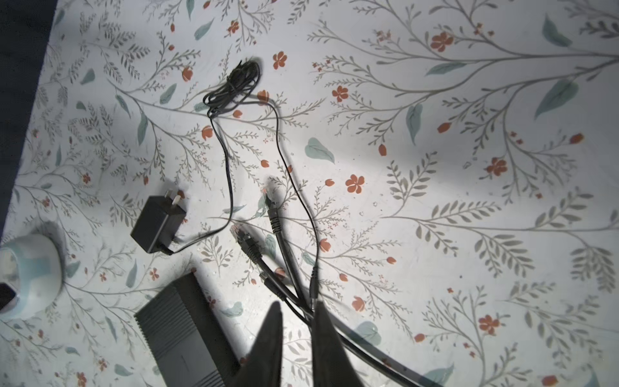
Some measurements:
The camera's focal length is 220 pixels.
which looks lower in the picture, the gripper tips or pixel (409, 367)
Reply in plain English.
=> Pixel (409, 367) is lower in the picture.
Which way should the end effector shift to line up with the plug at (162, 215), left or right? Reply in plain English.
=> Looks like left.
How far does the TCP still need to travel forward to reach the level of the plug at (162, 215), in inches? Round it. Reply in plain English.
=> 5 inches or so.
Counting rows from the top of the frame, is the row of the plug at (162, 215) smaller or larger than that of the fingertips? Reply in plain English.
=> The row number is smaller for the plug at (162, 215).
